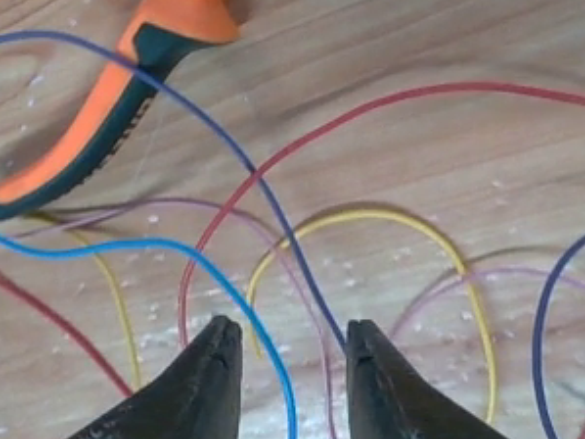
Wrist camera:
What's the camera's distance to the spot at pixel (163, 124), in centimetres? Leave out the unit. 20.5
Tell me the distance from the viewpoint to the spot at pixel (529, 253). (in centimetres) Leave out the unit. 19.0
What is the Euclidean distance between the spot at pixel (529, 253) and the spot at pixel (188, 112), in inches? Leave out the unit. 3.7
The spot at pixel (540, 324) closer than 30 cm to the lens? Yes.
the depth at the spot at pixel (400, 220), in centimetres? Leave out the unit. 19.6
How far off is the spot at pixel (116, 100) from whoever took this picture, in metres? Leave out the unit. 0.188
